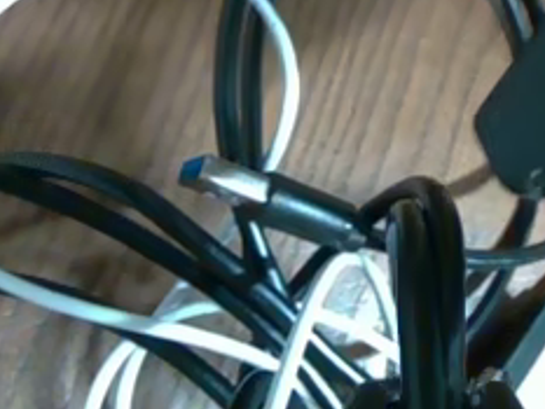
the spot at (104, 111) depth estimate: 18.9 centimeters.
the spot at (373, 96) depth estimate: 21.4 centimeters.
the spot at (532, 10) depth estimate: 23.5 centimeters.
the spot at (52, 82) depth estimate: 18.6 centimeters.
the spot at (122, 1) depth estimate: 19.3 centimeters.
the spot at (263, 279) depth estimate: 15.4 centimeters.
